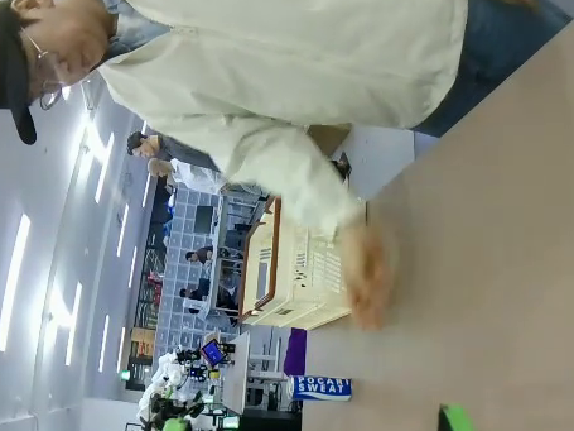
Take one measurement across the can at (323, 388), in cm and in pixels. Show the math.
True size ≈ 13.7 cm
Edges: (291, 387), (351, 389)
Apparent size = √((351 − 291)² + (389 − 387)²) = 60 px
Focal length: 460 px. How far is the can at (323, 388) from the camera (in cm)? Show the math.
Depth = focal length × true size / apparent size = 460 × 13.7 / 60 = 105.0 cm
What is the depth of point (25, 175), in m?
2.90
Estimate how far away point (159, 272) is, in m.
5.99
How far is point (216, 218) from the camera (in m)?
5.98
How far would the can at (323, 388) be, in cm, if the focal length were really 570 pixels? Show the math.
Depth = focal length × true size / apparent size = 570 × 13.7 / 60 = 130.2 cm
